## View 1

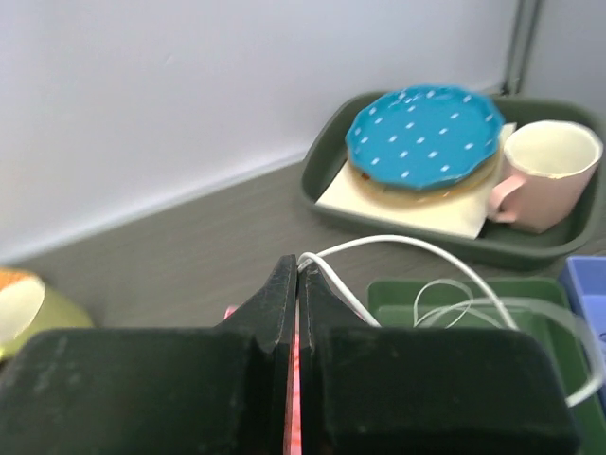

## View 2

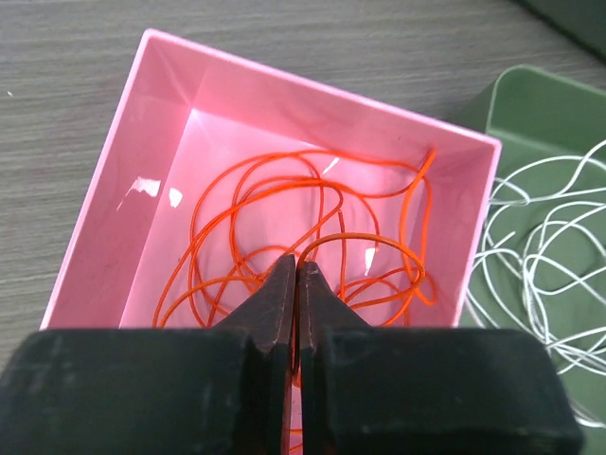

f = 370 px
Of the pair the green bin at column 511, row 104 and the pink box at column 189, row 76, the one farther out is the green bin.
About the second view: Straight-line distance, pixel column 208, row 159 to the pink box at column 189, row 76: 5.1 cm.
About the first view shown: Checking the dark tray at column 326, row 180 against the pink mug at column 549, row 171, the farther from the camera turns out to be the dark tray.
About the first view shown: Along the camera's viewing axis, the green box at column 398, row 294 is 40.7 cm out.
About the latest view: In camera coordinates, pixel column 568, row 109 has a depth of 18.7 cm.
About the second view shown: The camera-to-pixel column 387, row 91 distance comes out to 22.4 cm.
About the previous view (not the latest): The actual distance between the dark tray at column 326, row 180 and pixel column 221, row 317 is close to 24.1 cm.
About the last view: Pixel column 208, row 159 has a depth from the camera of 20.8 cm.
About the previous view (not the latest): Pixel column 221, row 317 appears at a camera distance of 47.9 cm.
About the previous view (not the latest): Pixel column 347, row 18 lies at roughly 51.6 cm from the camera.
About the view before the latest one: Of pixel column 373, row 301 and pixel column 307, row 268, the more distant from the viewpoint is pixel column 373, row 301.
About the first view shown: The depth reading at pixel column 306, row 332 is 7.9 cm.
